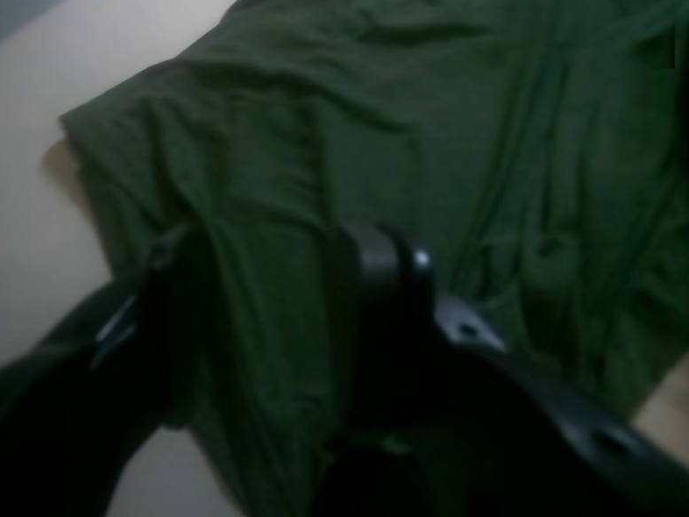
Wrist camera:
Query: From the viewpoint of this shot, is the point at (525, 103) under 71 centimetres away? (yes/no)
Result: yes
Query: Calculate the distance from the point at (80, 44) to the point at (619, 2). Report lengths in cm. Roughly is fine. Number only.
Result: 41
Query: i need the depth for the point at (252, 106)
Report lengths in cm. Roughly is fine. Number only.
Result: 34
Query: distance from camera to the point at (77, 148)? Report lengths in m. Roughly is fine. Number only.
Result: 0.33
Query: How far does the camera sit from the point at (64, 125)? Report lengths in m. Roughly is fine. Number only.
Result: 0.33
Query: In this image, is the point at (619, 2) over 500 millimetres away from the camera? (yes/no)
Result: no
